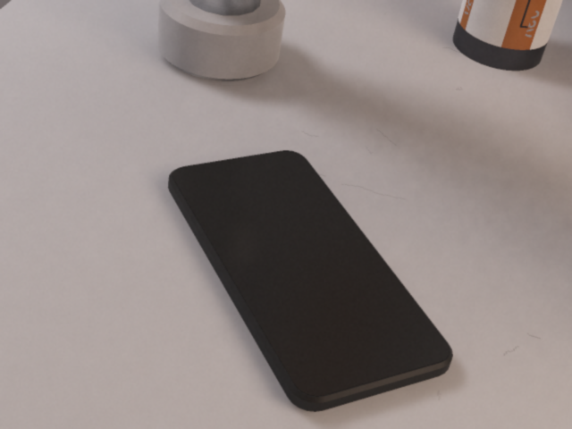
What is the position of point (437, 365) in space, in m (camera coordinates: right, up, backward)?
(0.059, -0.059, -0.363)

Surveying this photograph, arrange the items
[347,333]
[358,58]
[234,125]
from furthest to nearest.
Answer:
[358,58] > [234,125] > [347,333]

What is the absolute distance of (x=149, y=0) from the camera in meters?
0.58

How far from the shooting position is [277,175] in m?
0.45

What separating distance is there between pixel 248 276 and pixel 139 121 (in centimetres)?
13.2

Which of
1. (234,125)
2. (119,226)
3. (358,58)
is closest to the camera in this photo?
(119,226)

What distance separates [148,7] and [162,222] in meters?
0.21

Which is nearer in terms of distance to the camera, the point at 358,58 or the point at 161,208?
the point at 161,208

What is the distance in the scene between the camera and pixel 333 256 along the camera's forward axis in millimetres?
404

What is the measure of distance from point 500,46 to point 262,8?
6.04 inches

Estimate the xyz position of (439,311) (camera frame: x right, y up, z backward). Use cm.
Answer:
(6.6, -4.2, -39.9)

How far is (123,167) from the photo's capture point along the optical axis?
0.45 meters

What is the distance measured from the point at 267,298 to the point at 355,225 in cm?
6.6

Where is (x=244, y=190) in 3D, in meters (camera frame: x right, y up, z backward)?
(-0.019, 0.011, -0.432)

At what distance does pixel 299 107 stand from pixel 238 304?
0.17m

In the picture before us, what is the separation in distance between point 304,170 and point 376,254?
0.07 m

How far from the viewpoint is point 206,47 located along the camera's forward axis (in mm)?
503

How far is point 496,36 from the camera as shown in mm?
565

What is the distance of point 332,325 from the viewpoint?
371mm

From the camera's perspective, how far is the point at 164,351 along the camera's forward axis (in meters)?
0.36

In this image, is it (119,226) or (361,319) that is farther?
(119,226)

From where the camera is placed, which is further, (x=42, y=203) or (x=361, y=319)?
(x=42, y=203)

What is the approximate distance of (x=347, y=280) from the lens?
0.39 m
